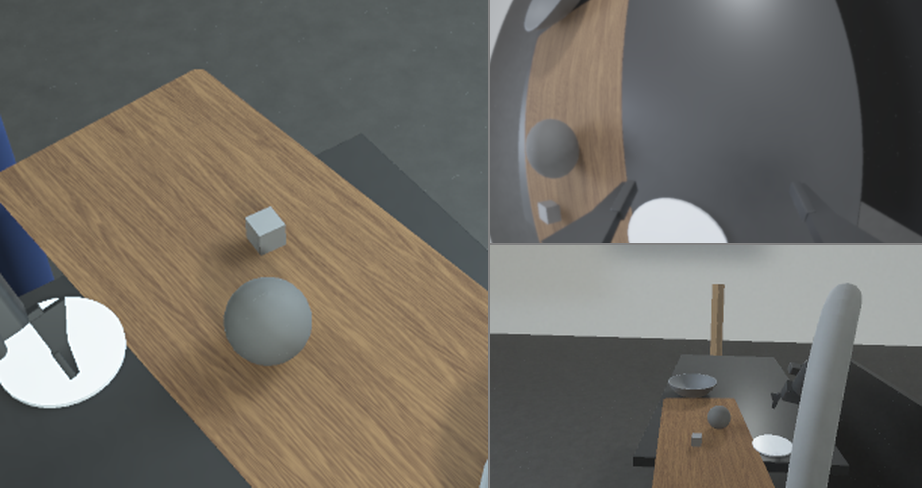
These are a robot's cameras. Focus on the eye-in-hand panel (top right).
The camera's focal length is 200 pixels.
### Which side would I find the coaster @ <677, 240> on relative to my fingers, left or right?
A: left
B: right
A

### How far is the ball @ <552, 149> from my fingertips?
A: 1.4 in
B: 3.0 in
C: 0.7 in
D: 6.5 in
D

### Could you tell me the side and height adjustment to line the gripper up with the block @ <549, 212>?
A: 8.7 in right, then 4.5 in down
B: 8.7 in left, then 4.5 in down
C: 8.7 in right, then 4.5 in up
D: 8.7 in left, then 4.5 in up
B

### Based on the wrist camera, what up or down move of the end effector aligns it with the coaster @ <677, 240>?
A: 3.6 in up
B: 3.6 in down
B

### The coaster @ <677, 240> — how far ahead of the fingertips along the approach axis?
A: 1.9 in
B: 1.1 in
B

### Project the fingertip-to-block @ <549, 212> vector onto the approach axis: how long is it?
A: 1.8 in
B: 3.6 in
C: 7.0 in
A

